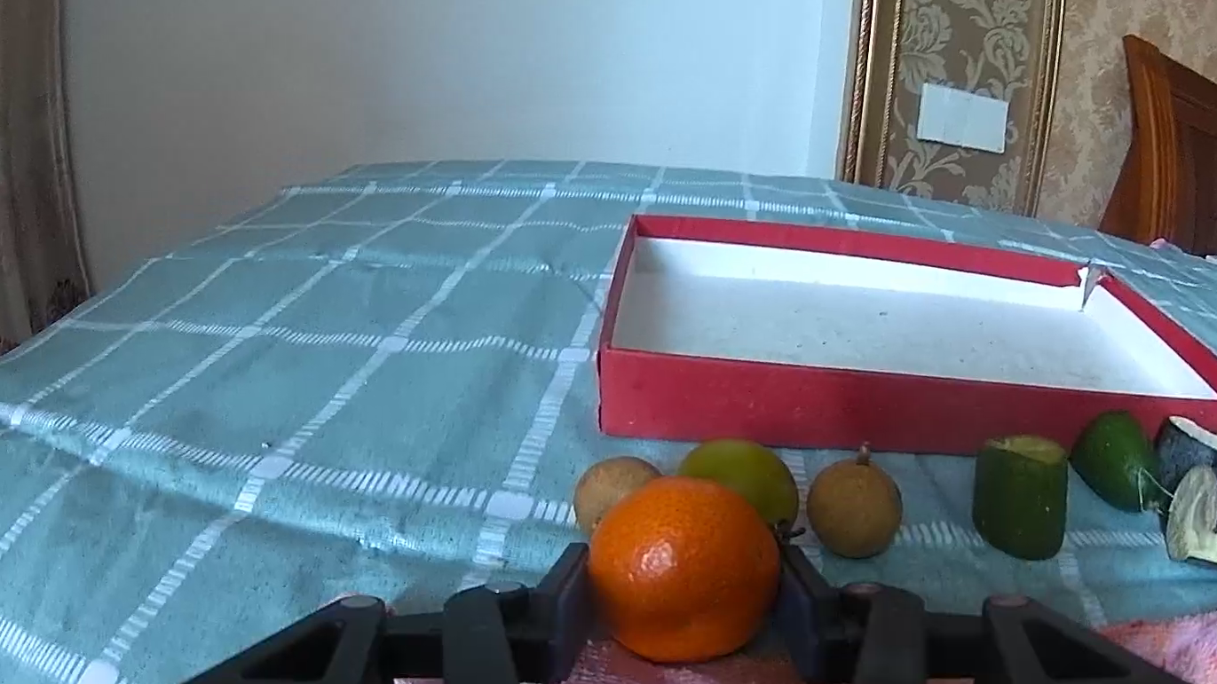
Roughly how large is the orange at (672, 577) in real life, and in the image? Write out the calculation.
Real size ≈ 4.0 cm
Edges: (605, 620), (764, 521)
Apparent size = √((764 − 605)² + (620 − 521)²) = 187 px
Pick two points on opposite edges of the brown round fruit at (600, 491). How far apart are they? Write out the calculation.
Real size ≈ 2.3 cm
Edges: (575, 513), (639, 459)
Apparent size = √((639 − 575)² + (513 − 459)²) = 84 px
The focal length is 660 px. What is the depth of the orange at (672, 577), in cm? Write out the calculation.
Distance from the camera = focal length × real size ÷ apparent size = 660 × 4.0 ÷ 187 = 14.1 cm
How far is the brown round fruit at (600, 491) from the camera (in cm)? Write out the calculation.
Distance from the camera = focal length × real size ÷ apparent size = 660 × 2.3 ÷ 84 = 18.1 cm
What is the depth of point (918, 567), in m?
0.185
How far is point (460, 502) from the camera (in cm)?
19.5
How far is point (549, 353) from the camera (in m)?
0.290
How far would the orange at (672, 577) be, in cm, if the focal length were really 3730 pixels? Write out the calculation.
Distance from the camera = focal length × real size ÷ apparent size = 3730 × 4.0 ÷ 187 = 79.8 cm
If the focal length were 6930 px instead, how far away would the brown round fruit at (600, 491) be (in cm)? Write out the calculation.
Distance from the camera = focal length × real size ÷ apparent size = 6930 × 2.3 ÷ 84 = 189.7 cm
